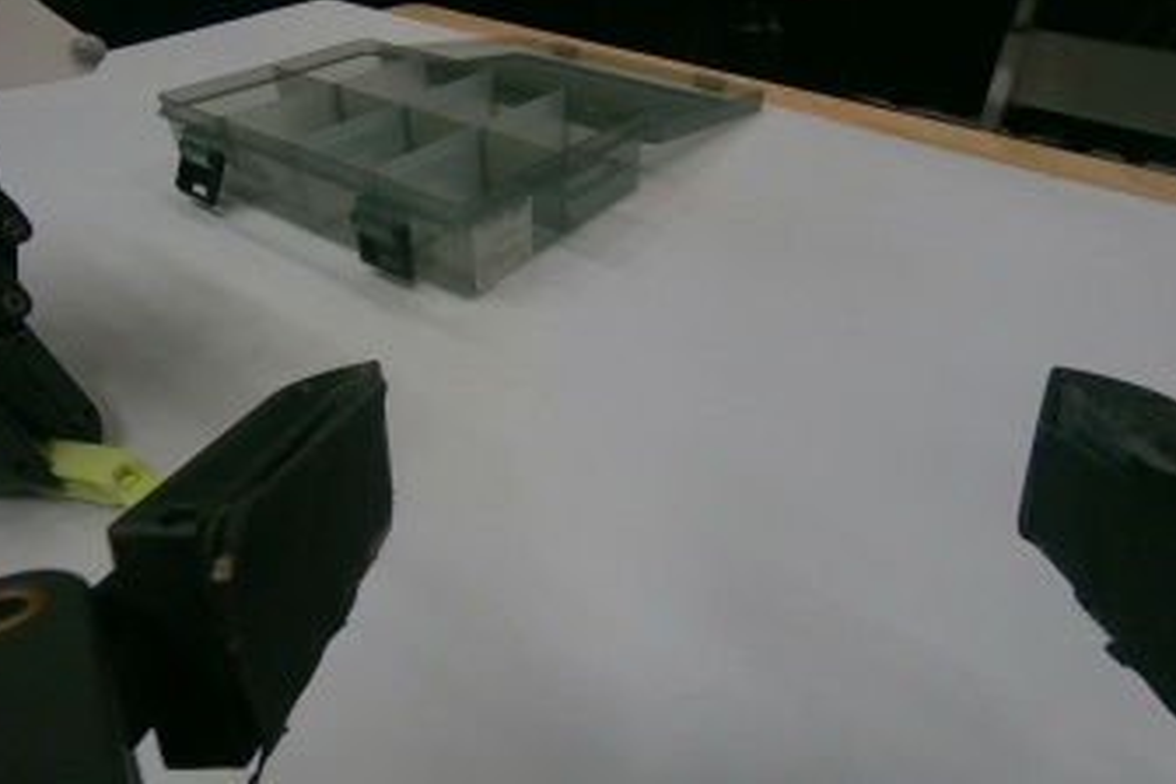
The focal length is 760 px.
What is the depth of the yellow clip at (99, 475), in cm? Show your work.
Real size ≈ 1.5 cm
Edges: (95, 502), (104, 447)
Size in the image = sqrt((104 - 95)^2 + (502 - 447)^2) = 56 px
Depth = focal length * real size / size in the image = 760 * 1.5 / 56 = 20.4 cm
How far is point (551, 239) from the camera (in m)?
0.327
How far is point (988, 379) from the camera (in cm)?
26.6
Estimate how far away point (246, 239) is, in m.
0.332
